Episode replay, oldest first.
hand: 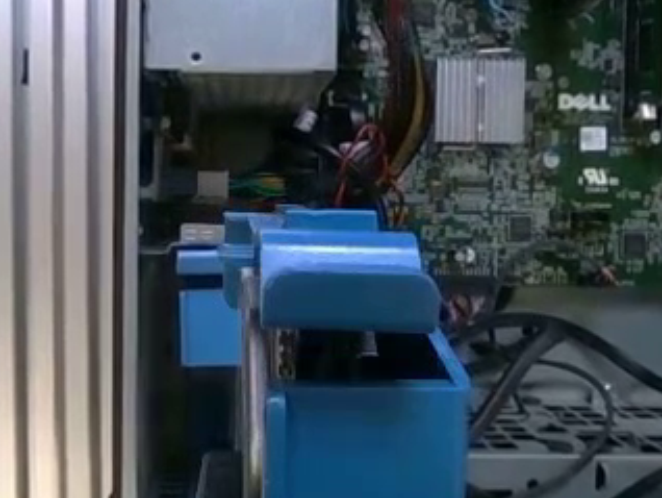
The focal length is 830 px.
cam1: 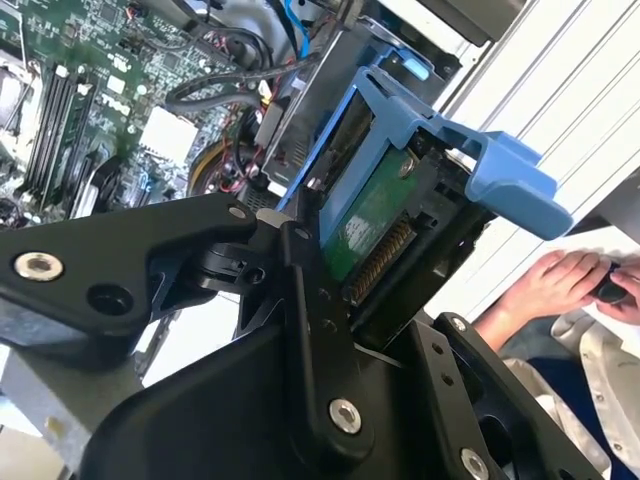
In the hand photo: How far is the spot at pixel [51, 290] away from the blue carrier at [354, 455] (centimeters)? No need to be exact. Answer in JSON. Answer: {"value_cm": 36}
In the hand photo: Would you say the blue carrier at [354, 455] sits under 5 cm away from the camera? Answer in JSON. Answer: {"value": false}
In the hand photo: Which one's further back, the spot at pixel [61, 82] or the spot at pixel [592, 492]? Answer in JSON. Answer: {"value": "spot at pixel [61, 82]"}
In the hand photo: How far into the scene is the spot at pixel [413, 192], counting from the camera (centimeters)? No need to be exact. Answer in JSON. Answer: {"value_cm": 42}
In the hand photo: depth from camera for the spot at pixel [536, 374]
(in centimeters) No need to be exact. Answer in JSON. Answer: {"value_cm": 44}
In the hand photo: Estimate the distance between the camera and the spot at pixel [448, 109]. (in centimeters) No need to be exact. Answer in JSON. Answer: {"value_cm": 41}
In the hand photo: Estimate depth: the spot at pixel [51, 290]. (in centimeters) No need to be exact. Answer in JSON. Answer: {"value_cm": 42}
